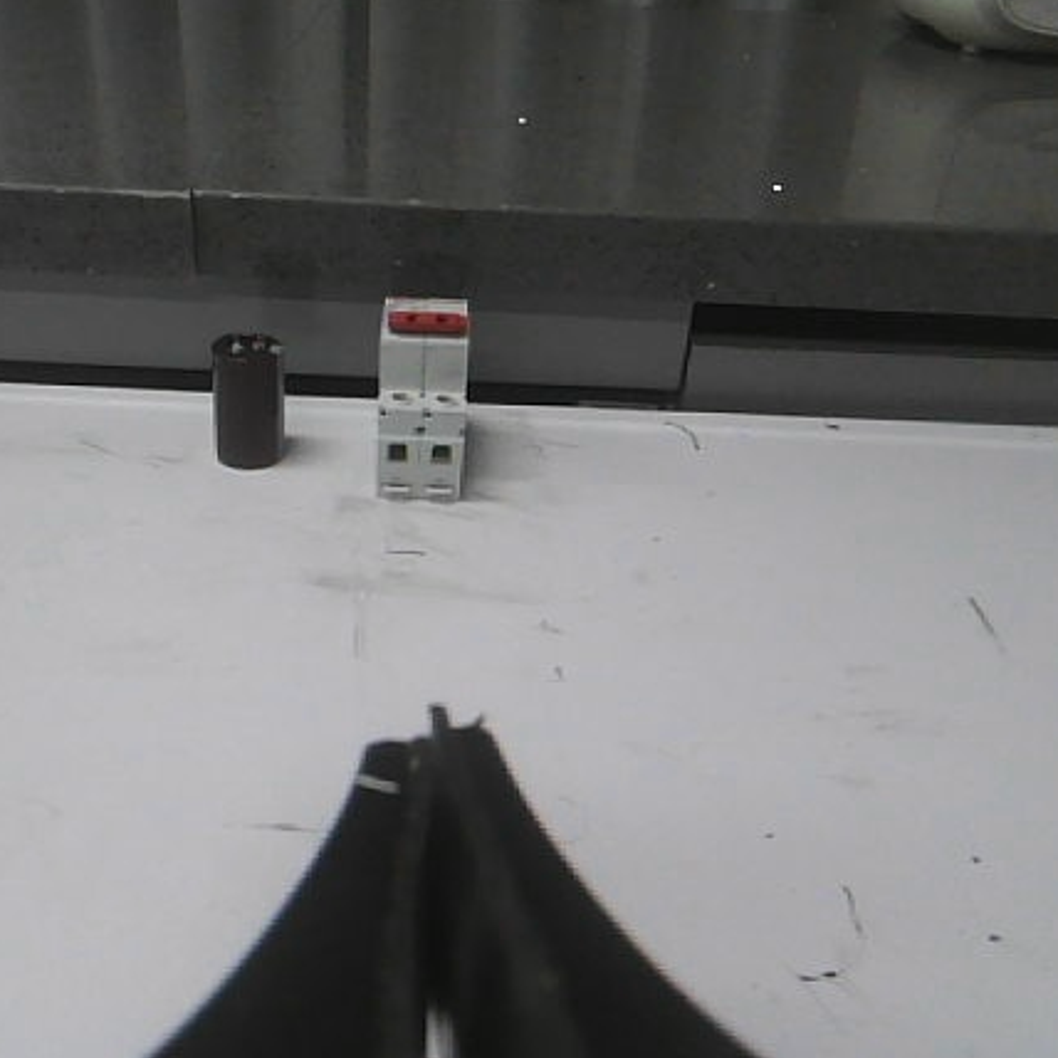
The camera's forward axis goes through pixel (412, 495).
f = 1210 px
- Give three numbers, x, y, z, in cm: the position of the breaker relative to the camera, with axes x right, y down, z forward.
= (0.5, -4.9, 48.8)
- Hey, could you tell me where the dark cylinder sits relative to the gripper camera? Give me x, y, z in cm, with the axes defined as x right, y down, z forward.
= (-6.7, -5.4, 49.7)
